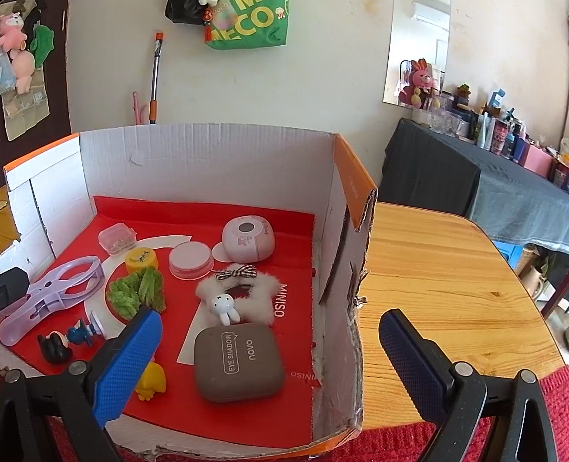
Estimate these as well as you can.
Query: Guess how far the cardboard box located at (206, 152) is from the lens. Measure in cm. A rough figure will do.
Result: 24
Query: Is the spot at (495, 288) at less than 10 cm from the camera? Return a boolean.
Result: False
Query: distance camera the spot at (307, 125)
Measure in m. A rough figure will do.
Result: 1.16
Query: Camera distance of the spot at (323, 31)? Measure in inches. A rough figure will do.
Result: 36
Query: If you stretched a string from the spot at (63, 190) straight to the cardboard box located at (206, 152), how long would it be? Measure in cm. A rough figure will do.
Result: 17
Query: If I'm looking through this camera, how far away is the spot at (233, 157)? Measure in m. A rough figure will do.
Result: 0.24
